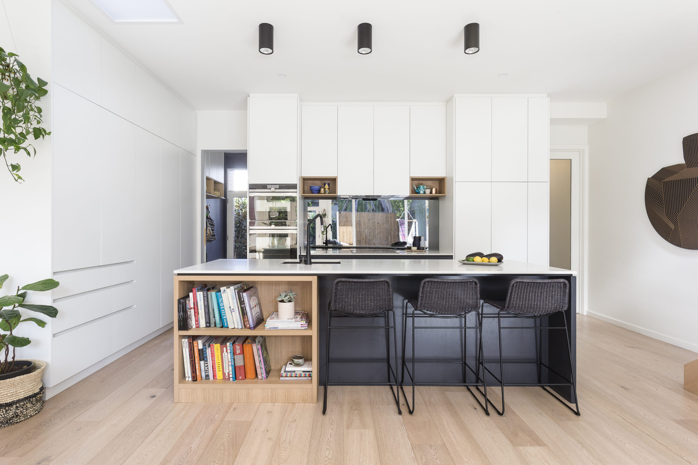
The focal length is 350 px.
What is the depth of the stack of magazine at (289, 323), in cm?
233.0
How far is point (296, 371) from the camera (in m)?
2.400
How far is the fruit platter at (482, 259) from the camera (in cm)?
265.6
